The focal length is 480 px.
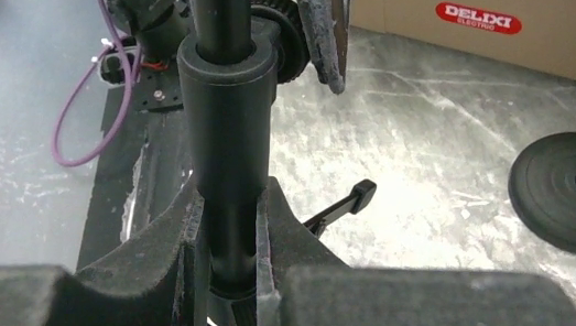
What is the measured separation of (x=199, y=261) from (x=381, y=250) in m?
0.36

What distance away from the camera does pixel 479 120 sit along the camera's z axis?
0.48 metres

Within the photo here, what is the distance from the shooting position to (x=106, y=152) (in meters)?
0.55

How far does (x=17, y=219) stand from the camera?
0.53 meters

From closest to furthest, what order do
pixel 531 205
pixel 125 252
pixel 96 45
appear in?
pixel 125 252
pixel 531 205
pixel 96 45

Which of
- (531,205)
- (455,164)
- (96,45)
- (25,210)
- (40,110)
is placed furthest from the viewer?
(96,45)

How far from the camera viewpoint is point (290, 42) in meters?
0.11

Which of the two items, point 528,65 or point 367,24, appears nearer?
point 528,65

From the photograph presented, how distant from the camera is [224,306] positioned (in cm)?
12.7

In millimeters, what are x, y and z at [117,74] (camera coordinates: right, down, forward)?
(-224, -116, 605)

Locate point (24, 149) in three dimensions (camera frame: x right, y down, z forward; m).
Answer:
(-0.334, -0.017, 0.582)

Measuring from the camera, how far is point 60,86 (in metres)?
0.63

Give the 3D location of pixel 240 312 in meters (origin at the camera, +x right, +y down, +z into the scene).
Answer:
(-0.013, 0.039, 0.127)

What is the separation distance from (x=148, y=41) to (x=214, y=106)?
50.6 centimetres

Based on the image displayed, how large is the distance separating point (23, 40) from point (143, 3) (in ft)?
1.06

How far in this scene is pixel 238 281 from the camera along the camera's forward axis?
0.12 metres

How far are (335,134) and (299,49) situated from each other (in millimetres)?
395

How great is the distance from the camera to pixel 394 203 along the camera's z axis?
0.46 meters

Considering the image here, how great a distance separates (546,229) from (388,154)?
148mm

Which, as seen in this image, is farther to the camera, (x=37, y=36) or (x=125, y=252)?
(x=37, y=36)

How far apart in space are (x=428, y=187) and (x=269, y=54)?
391 millimetres

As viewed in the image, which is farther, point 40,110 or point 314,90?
point 40,110

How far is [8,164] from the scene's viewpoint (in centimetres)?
57.5
